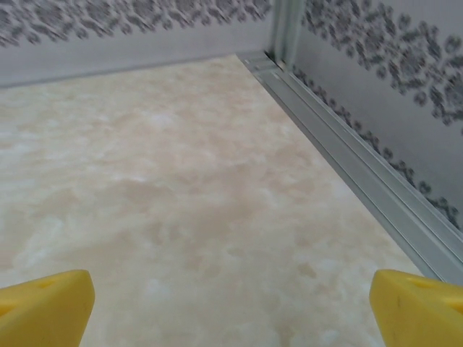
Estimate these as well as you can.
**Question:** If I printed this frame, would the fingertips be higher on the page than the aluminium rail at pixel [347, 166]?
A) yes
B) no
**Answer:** B

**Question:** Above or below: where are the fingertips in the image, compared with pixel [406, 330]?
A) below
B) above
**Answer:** B

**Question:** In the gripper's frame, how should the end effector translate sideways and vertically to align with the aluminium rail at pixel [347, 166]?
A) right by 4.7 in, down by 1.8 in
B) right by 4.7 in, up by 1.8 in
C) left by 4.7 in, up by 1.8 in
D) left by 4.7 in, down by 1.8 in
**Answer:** A

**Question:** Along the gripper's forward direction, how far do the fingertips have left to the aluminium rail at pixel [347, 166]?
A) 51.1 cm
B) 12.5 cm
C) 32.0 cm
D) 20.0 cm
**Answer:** D

